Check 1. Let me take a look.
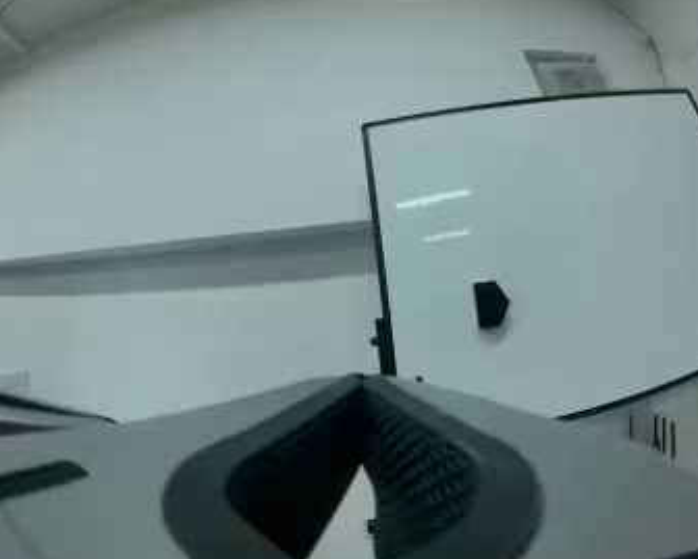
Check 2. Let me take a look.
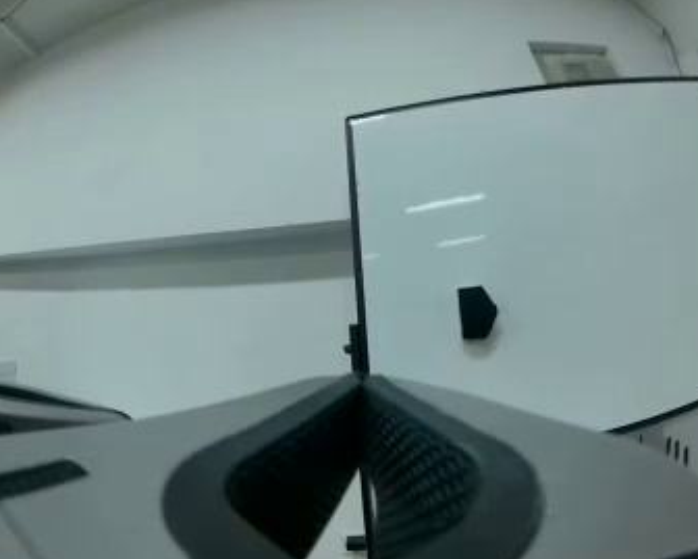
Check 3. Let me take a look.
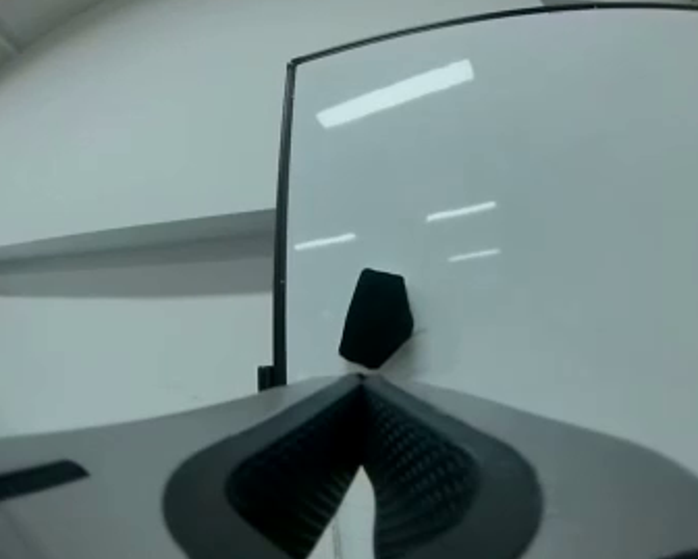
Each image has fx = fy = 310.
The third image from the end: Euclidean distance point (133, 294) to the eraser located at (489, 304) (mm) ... 1258
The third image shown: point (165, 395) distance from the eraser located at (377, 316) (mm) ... 700
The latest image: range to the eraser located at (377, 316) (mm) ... 380
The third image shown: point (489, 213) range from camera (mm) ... 378
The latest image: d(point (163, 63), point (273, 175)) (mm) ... 763
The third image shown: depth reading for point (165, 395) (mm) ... 769
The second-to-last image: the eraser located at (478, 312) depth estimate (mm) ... 638
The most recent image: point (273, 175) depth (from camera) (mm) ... 681
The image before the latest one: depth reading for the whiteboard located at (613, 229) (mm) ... 596
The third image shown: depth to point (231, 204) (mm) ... 679
